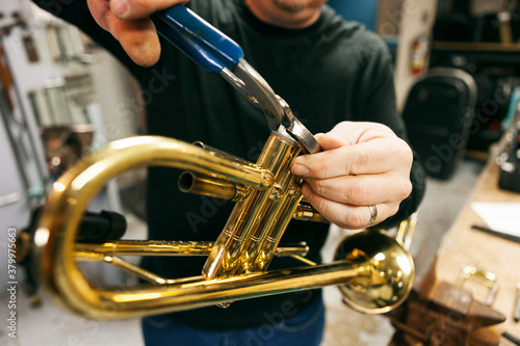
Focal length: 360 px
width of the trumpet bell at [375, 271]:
12.3 cm
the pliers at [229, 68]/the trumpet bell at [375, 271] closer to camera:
the pliers
